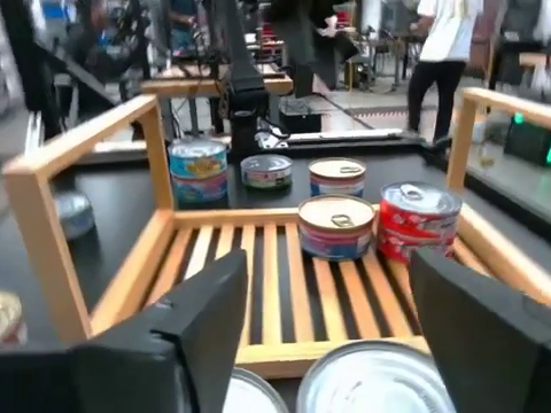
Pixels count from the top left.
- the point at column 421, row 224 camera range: 38 cm
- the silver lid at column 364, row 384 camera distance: 19 cm
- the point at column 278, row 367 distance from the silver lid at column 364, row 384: 10 cm
